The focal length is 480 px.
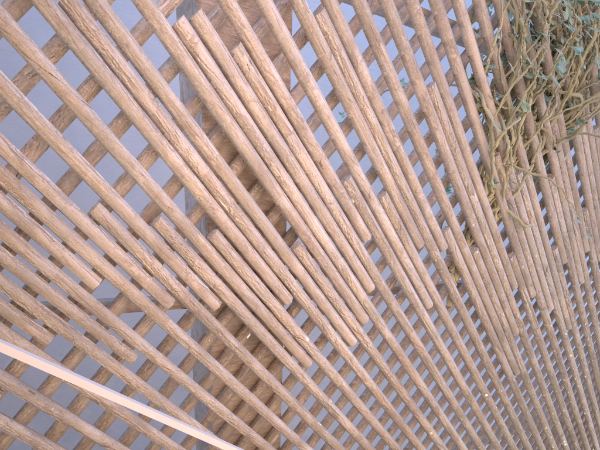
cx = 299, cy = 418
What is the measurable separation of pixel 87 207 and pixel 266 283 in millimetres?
1541

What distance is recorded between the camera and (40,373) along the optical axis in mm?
2488

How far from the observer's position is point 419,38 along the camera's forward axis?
1324 millimetres

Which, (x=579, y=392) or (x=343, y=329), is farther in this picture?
(x=579, y=392)

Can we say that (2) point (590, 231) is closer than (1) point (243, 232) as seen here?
No

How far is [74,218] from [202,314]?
0.34 meters

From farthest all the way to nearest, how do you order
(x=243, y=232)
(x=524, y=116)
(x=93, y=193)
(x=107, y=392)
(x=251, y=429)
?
(x=93, y=193) → (x=524, y=116) → (x=251, y=429) → (x=243, y=232) → (x=107, y=392)

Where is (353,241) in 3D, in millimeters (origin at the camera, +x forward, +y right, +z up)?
(1406, 156, 517)

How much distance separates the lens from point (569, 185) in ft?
6.35

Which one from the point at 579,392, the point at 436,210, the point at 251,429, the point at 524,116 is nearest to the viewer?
the point at 251,429

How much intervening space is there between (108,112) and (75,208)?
1.67 meters

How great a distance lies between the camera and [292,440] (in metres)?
1.53

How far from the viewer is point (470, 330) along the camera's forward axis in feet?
6.18

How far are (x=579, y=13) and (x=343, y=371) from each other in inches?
56.9

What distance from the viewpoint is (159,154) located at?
3.43 feet

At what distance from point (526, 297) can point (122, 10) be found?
2.17 meters

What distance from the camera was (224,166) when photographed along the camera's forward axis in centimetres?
111

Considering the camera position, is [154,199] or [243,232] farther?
[243,232]

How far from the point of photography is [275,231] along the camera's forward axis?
1248mm

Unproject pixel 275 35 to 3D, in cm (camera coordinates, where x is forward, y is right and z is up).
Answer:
(110, -6, 87)

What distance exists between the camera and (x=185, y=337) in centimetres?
120

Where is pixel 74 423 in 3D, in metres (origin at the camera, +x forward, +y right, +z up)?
(1.11, -0.52, -0.01)

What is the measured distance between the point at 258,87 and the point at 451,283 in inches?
36.3
